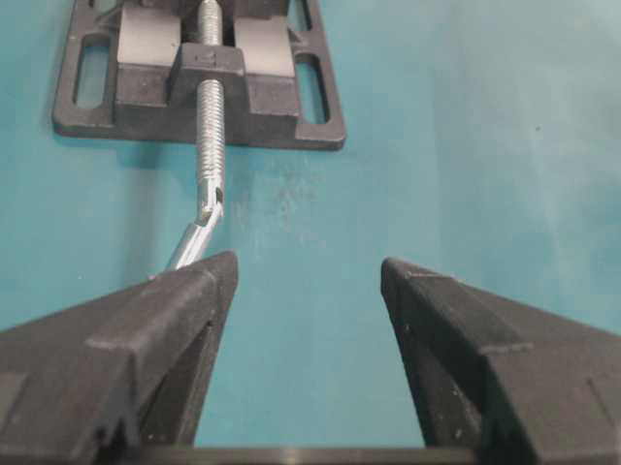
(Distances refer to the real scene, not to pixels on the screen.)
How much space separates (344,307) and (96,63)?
20.2 cm

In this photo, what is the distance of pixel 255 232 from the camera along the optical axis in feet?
1.008

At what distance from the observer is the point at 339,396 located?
0.265 m

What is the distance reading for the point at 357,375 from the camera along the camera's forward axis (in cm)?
27.3

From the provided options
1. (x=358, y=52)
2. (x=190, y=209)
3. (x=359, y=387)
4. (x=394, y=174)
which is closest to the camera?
(x=359, y=387)

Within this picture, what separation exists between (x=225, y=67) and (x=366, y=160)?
0.334ft

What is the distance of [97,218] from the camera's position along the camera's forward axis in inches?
11.62

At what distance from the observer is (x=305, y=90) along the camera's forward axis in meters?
0.376

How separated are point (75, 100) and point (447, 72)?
9.29 inches

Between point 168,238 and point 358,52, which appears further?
point 358,52

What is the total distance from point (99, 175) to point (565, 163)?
274mm

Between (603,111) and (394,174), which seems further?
(603,111)

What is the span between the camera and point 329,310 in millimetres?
289

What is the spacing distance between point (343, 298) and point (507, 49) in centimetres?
25.2

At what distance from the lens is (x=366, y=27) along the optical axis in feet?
1.391

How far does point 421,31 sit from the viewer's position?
43.3cm

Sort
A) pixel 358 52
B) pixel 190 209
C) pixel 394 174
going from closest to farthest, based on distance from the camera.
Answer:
pixel 190 209 → pixel 394 174 → pixel 358 52

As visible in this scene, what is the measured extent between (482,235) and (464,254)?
0.061ft

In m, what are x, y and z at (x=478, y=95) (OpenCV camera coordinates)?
(0.117, -0.088, 0.403)

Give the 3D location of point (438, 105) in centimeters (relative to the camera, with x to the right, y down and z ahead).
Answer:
(8.7, -7.8, 39.0)

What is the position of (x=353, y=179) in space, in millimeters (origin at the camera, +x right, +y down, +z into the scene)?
(30, -27, 340)

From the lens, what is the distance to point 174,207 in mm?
307

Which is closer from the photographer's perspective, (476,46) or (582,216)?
(582,216)
